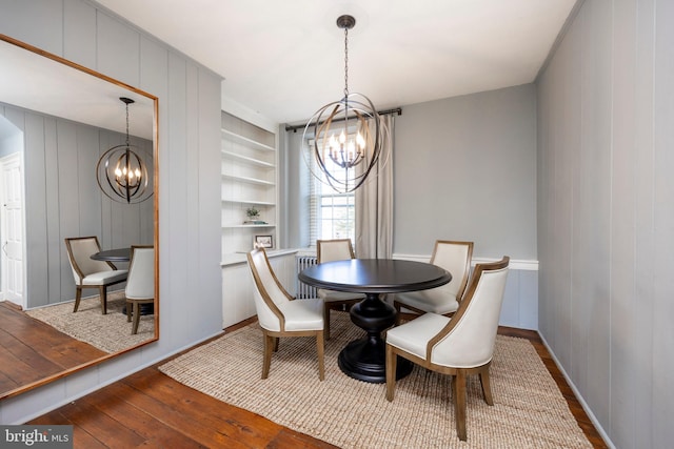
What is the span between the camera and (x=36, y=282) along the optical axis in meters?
1.76

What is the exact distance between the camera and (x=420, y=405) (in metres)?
1.78

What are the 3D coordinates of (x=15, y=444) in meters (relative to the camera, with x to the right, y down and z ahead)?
(-1.67, 1.14, 1.48)

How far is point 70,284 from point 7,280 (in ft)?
0.98

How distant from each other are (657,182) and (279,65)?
2.74 meters

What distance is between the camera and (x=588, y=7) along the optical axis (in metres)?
1.74

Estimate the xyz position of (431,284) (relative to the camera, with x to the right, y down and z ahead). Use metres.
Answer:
(0.62, 0.40, 1.87)

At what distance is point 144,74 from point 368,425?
2935 millimetres

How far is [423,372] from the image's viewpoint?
2.16m

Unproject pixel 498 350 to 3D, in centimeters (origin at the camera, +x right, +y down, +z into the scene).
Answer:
(145, 113, 255)

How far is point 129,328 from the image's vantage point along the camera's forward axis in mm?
2172

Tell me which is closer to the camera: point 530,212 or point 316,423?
point 316,423

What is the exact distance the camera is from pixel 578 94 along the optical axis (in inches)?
73.6

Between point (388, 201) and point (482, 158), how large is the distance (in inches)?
46.1

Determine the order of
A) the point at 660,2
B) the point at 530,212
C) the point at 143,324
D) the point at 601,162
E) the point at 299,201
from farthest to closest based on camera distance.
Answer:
the point at 299,201 → the point at 530,212 → the point at 143,324 → the point at 601,162 → the point at 660,2

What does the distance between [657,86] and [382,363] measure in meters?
2.10

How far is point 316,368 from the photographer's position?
2.23 metres

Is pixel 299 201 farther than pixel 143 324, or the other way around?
pixel 299 201

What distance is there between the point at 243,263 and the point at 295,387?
5.45 feet

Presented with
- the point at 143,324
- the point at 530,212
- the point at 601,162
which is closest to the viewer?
the point at 601,162

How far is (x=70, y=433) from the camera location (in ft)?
5.10

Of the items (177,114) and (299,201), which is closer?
(177,114)

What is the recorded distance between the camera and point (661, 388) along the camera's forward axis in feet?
3.55
